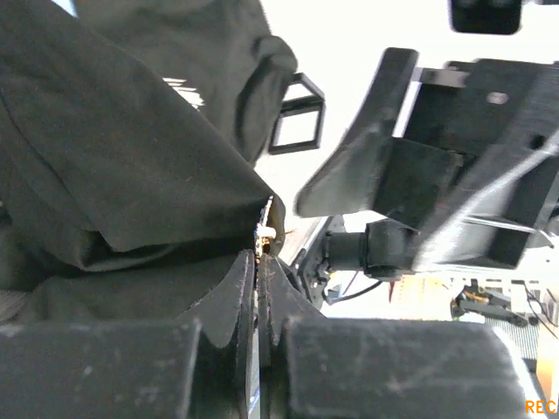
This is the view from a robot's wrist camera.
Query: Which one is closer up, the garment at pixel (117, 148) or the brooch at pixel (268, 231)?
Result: The brooch
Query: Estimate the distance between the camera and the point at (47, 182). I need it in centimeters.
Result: 18.1 cm
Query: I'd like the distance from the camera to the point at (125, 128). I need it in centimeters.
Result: 17.5 cm
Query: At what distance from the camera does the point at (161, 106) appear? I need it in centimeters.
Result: 17.4 cm
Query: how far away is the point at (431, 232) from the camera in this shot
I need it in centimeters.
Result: 15.4 cm
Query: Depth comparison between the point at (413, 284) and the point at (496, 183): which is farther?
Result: The point at (413, 284)
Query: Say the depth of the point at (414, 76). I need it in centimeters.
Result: 22.5 cm
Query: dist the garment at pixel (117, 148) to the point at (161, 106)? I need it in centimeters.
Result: 2.9 cm
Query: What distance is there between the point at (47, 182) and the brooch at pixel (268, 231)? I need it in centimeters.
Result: 11.7 cm
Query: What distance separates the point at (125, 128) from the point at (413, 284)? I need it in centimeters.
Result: 98.9 cm
